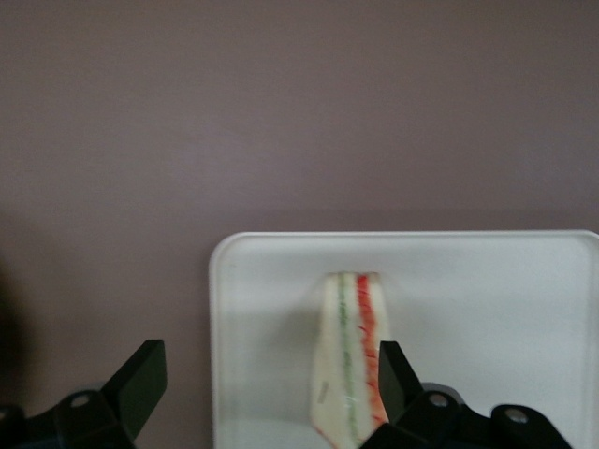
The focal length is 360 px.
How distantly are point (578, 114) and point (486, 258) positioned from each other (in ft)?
0.531

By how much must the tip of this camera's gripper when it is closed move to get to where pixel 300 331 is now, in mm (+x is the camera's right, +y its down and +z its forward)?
(11, 43, 175)

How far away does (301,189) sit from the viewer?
33.3cm

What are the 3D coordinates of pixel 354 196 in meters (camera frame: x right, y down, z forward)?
(0.048, -0.030, 0.336)

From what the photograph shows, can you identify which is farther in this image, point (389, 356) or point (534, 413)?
point (389, 356)

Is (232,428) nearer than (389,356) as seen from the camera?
No

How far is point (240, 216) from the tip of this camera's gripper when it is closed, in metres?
0.185

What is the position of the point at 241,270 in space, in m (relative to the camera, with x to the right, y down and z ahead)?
(-0.056, 0.038, 0.331)

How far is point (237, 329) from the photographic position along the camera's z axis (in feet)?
1.098

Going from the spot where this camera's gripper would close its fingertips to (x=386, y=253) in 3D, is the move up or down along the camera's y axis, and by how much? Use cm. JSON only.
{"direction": "up", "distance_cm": 2.9}

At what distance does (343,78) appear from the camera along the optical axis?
32.8 centimetres

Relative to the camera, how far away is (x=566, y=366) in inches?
13.95

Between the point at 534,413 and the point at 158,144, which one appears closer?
the point at 534,413

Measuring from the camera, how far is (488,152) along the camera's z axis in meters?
0.340

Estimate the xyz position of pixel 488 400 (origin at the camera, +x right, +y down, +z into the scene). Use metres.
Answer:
(0.182, 0.168, 0.353)

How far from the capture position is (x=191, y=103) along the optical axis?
1.059 ft

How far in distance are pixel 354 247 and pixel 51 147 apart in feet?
0.936

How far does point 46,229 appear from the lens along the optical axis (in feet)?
1.060

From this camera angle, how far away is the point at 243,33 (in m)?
0.321

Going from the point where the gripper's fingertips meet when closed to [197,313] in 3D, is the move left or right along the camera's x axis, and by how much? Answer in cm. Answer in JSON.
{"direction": "left", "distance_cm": 8.4}

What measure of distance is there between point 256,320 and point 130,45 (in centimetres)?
27.0

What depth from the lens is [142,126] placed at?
32.2 centimetres

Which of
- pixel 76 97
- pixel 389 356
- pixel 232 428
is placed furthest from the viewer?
pixel 232 428

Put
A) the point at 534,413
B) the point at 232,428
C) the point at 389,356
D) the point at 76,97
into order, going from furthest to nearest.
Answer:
1. the point at 232,428
2. the point at 76,97
3. the point at 389,356
4. the point at 534,413

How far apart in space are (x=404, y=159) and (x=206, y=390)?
28.6 cm

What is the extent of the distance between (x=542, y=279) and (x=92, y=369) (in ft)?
1.424

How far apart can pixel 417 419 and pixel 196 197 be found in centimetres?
27.7
